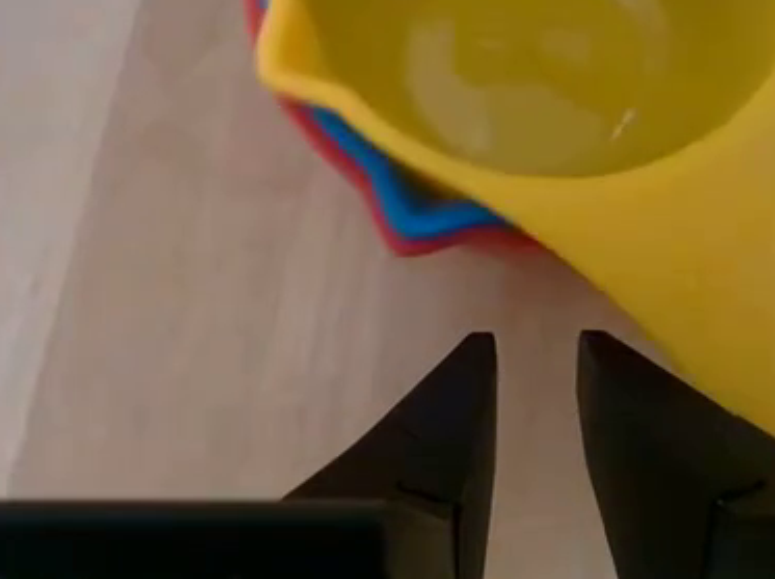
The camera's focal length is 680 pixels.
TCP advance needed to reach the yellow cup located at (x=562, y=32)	0.019 m
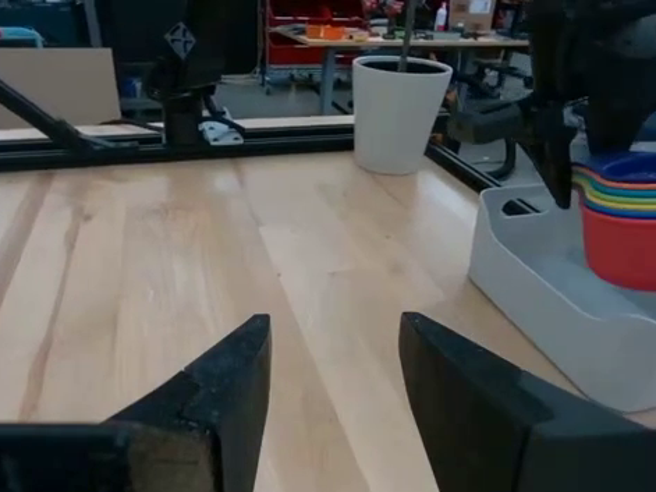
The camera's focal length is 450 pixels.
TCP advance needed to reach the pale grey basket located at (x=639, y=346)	0.140 m
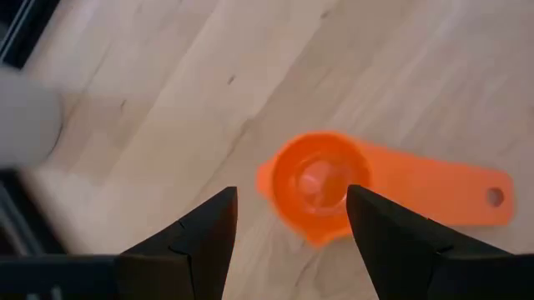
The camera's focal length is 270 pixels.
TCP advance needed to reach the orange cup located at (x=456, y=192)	0.028 m
